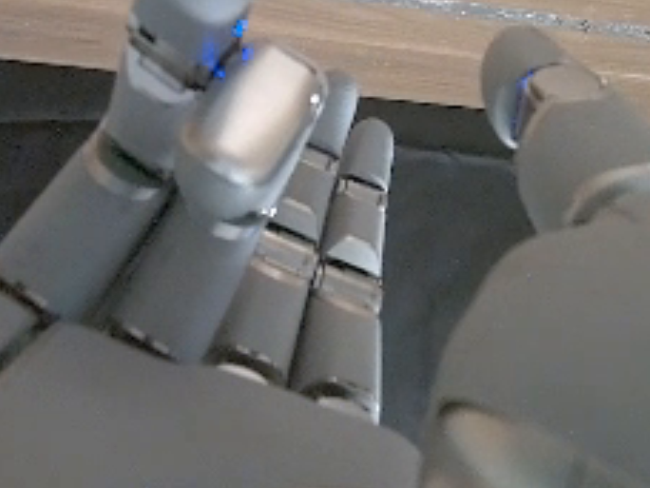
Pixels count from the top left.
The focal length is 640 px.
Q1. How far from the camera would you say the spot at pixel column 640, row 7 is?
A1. 45.6 centimeters

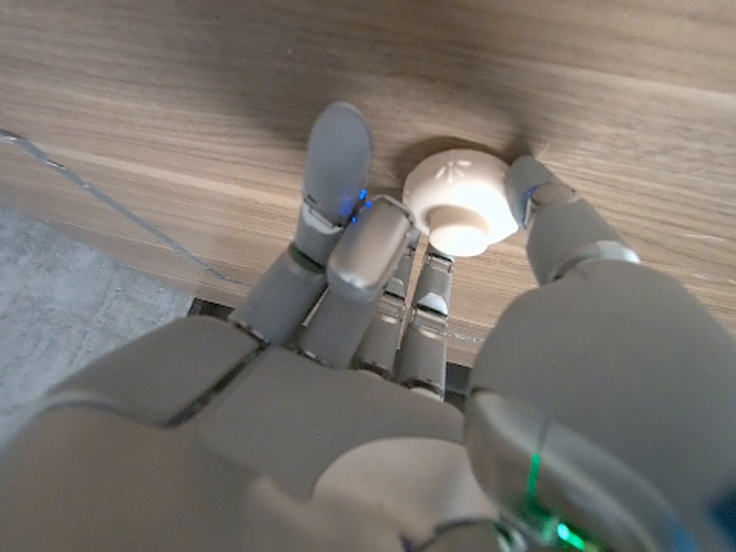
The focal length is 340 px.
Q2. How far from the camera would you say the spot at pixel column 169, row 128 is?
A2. 18.5 centimeters

